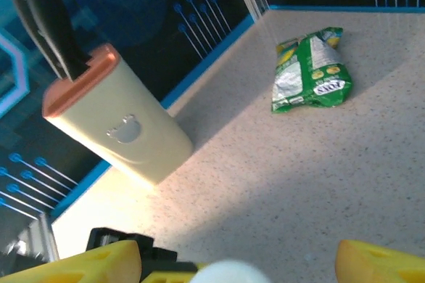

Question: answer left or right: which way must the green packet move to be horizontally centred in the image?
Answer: Left.

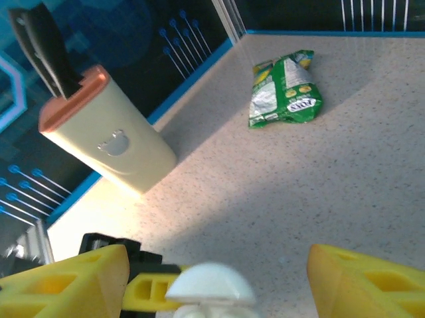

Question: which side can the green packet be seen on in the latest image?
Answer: Right.

